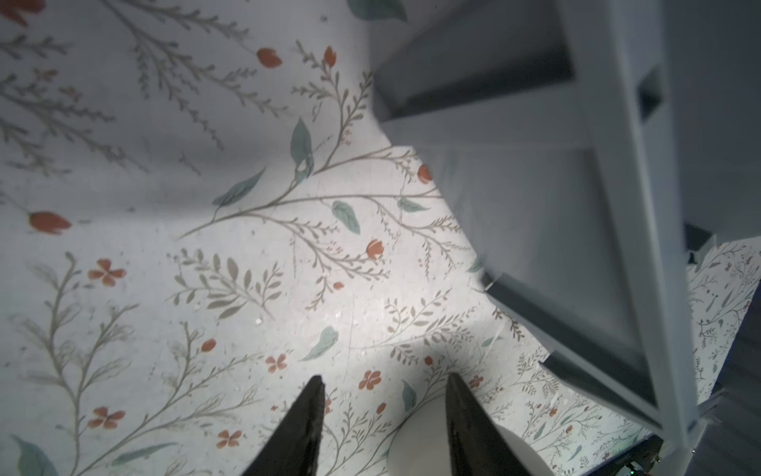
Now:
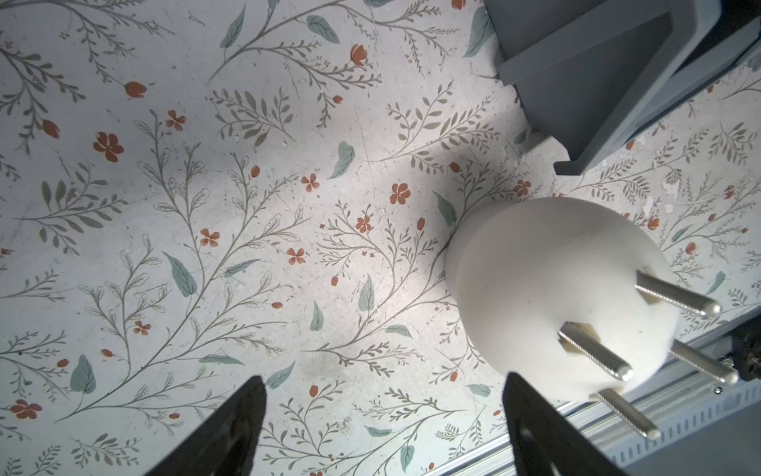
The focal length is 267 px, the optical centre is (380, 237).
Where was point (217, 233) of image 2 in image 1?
[120, 413]
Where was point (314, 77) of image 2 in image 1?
[320, 260]
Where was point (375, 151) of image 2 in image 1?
[360, 339]
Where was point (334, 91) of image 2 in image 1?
[338, 277]
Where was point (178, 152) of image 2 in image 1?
[96, 311]
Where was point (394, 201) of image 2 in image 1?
[362, 387]
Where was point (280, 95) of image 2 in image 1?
[273, 270]
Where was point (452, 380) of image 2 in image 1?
out of view
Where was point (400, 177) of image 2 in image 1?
[376, 365]
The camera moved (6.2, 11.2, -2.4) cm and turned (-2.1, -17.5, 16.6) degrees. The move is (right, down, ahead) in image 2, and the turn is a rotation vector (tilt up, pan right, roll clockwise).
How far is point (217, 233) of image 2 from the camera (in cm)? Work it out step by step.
Same point in image 1: (120, 413)
Lens distortion: small, but non-square pixels can throw off triangulation
Estimated depth ≈ 19.8 cm
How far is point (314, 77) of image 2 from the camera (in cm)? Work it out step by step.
Same point in image 1: (320, 260)
Lens distortion: small, but non-square pixels can throw off triangulation
Estimated depth ≈ 18.3 cm
